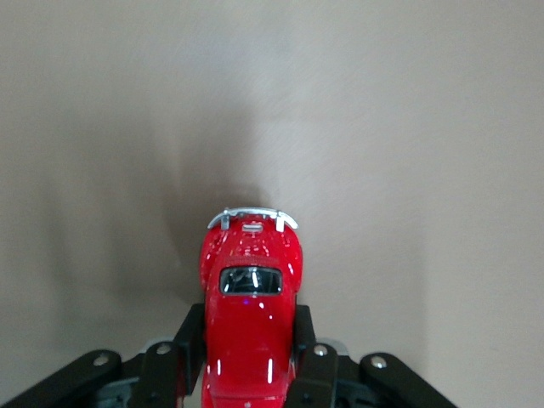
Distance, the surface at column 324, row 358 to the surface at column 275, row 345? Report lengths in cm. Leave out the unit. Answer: 2.3
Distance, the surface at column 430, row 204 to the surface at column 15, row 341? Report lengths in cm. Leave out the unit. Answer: 24.4
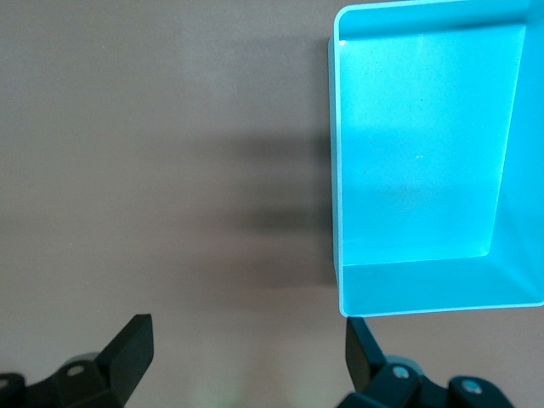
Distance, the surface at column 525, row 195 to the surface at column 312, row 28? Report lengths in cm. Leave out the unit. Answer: 31.7
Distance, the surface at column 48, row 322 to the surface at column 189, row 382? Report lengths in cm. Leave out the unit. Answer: 24.5
